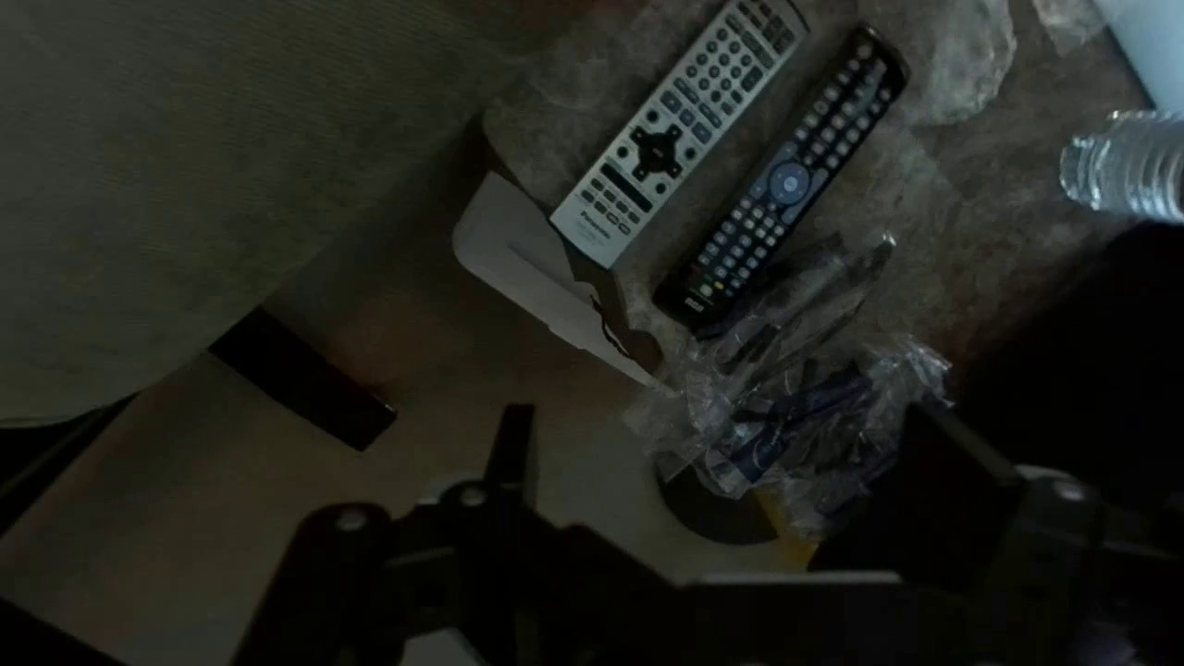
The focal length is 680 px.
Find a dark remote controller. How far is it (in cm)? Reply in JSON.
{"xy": [832, 123], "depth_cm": 41.5}
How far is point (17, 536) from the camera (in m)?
1.049
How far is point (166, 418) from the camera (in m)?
1.015
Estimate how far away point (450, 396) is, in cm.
108.4
